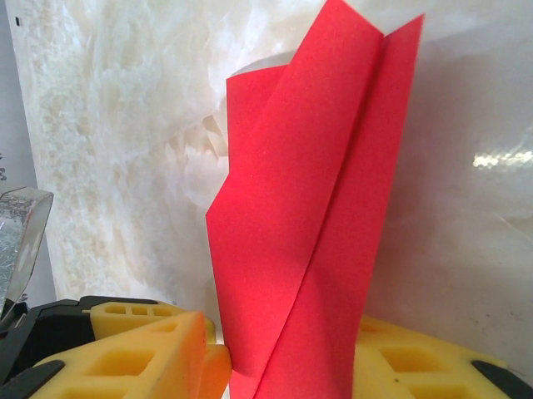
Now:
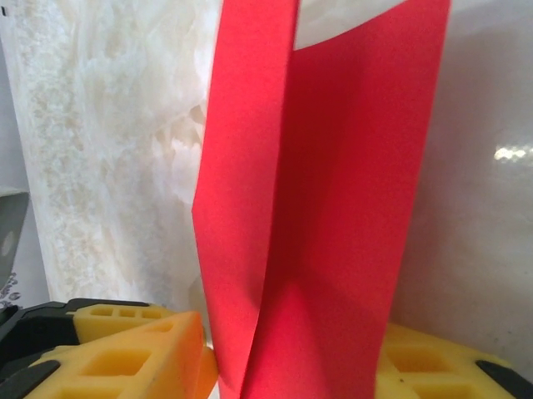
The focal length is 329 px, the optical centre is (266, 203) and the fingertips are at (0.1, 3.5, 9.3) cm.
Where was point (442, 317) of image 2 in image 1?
[431, 304]
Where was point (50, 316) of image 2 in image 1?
[66, 314]
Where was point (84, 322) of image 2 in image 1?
[100, 320]
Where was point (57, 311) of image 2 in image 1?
[72, 309]
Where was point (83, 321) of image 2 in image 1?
[99, 318]
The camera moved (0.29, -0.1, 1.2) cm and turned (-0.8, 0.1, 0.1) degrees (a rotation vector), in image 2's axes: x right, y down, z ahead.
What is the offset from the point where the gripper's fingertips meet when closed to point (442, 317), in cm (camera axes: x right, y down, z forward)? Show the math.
In image 1: (431, 304)
Lens distortion: small
With the camera's turn undone = (431, 304) rotated by (0.8, -0.1, -0.1) degrees = (430, 299)
Shift in y = 299 − 317 = -18 px
Pixels from centre = 299 − 203 = 96 px
Depth = (focal length × move down − pixels from centre × move ahead) / shift = (329 × (-0.1) − 96 × 1.2) / (-18) = (-32.9 − 115.2) / (-18) = -148.1 / (-18) = 8.2 cm
Right of the camera = (x − centre x) × depth / focal length = (442 − 266) × 8.2 / 329 = 4.4 cm
Down from the camera = (y − centre y) × depth / focal length = (317 − 203) × 8.2 / 329 = 2.8 cm
From the fingertips = (right, down, depth) − fingertips = (4.4, 2.8, 8.2) − (0.1, 3.5, 9.3) = (4.3, -0.7, -1.1) cm
Is that point where the fingertips would close? maybe
